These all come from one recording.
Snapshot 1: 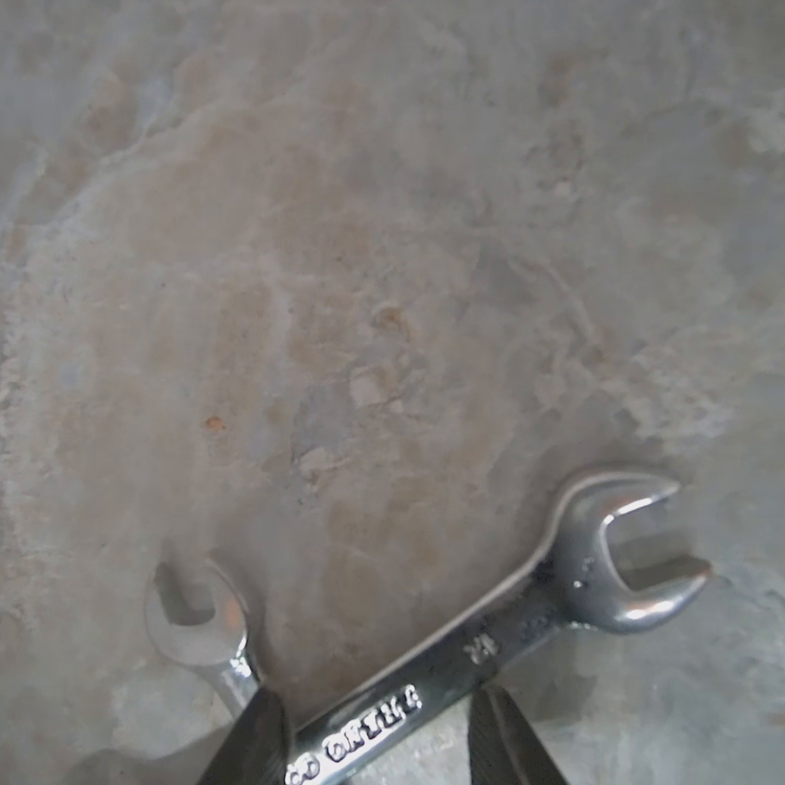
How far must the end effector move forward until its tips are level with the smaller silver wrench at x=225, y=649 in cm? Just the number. 1.1
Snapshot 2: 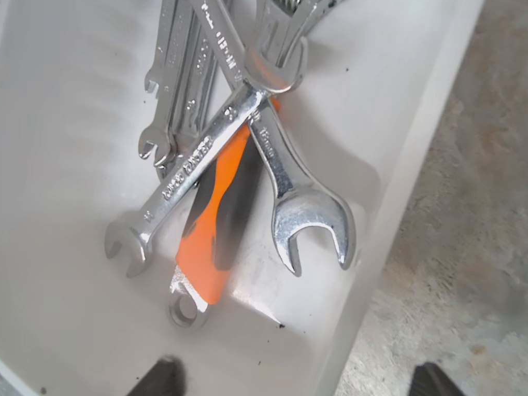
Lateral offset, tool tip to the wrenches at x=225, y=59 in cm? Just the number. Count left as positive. +3.6
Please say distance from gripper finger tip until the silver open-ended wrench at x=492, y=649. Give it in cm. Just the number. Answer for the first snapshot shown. 2.2
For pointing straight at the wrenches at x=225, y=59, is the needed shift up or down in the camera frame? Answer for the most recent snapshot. up
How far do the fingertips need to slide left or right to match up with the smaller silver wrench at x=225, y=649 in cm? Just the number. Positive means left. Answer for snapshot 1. +3.4
